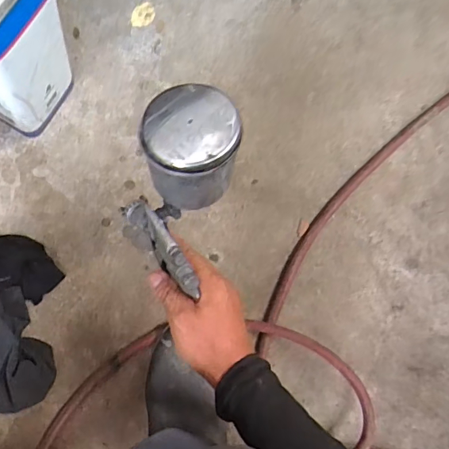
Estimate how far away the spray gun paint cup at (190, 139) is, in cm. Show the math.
Opposite edges: (190, 83), (190, 210)
Real size ~ 10.5 cm
Size in the image = 210 - 83 = 127 px
Focal length ~ 450 px
Distance from the camera = focal length * real size / size in the image = 450 * 10.5 / 127 = 37.2 cm
